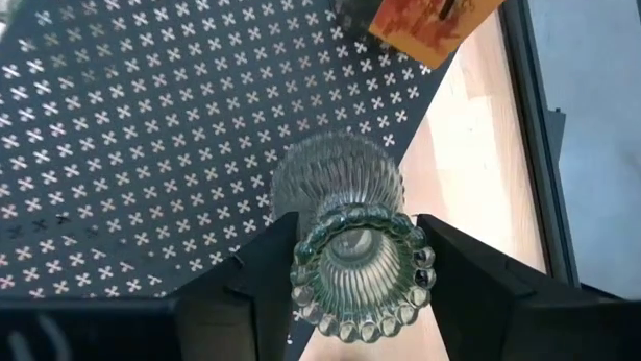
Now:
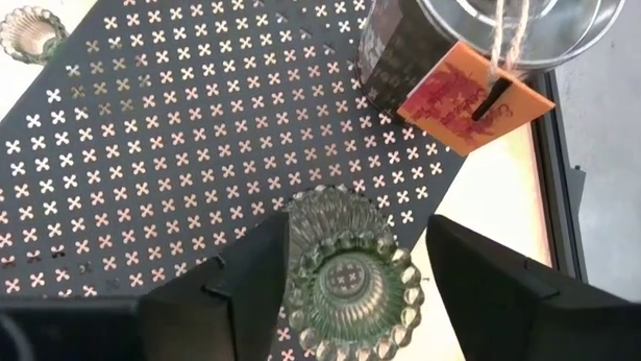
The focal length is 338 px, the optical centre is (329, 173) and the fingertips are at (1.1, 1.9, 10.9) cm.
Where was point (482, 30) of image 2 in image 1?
out of view
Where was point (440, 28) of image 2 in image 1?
out of view
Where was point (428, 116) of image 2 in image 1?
[398, 28]
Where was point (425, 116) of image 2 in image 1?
[395, 29]
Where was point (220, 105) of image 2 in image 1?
[204, 64]
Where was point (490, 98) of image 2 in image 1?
out of view
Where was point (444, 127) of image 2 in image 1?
[414, 39]
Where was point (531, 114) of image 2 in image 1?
[491, 3]
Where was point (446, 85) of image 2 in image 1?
out of view
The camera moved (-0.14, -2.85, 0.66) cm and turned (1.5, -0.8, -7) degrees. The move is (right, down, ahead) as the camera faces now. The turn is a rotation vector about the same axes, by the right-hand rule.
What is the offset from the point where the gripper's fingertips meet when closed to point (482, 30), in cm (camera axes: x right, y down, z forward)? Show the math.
Match in image 1: out of view, so can't triangulate
Estimated depth ≈ 10.1 cm
Right of the camera = (x − centre x) × depth ÷ focal length = (482 − 329) × 10.1 ÷ 338 = 4.6 cm
Down from the camera = (y − centre y) × depth ÷ focal length = (30 − 173) × 10.1 ÷ 338 = -4.3 cm
From the fingertips = (right, down, depth) − fingertips = (4.6, -4.3, 10.1) − (1.1, 1.9, 10.9) = (3.5, -6.2, -0.8) cm
If I closed now, would that point be between the fingertips? no
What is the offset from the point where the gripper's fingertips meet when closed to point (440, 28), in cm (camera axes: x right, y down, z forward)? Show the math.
Match in image 1: out of view, so can't triangulate
Estimated depth ≈ 10.1 cm
Right of the camera = (x − centre x) × depth ÷ focal length = (440 − 329) × 10.1 ÷ 338 = 3.3 cm
Down from the camera = (y − centre y) × depth ÷ focal length = (28 − 173) × 10.1 ÷ 338 = -4.3 cm
From the fingertips = (right, down, depth) − fingertips = (3.3, -4.3, 10.1) − (1.1, 1.9, 10.9) = (2.2, -6.2, -0.8) cm
If I closed now, would that point be between the fingertips? no
